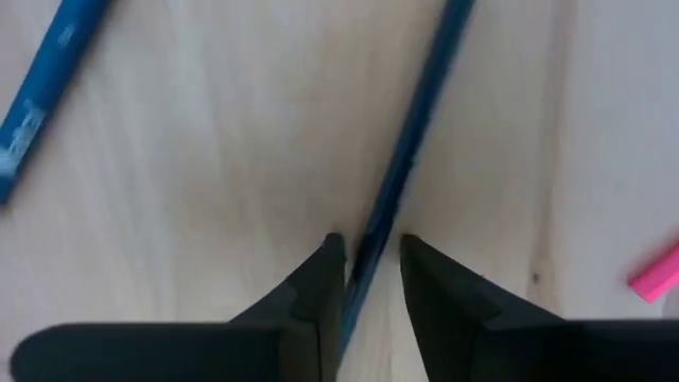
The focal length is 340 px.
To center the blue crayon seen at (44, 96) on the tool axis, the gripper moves 8.4 centimeters to the left and 4.9 centimeters up.
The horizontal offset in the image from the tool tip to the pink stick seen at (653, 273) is 8.3 centimeters to the right.
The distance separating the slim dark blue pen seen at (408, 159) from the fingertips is 3.5 centimeters.
